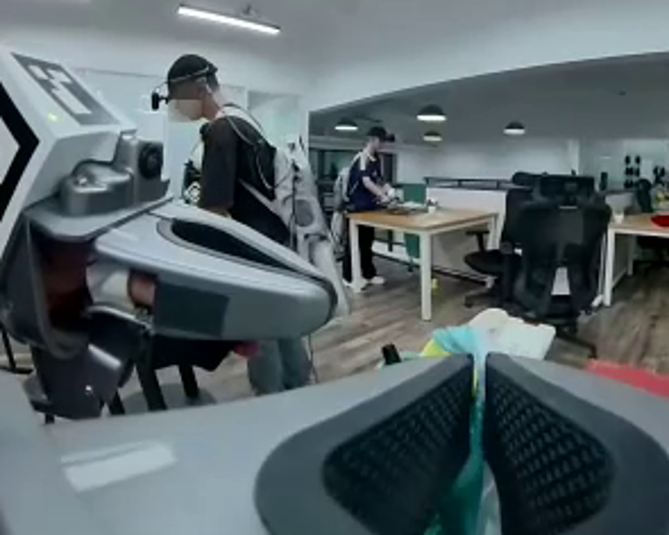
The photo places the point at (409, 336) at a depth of 2.48 m.
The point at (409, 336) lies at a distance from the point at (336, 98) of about 3.73 m.
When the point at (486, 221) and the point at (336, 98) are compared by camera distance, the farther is the point at (336, 98).
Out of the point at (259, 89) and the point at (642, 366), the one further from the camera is the point at (259, 89).
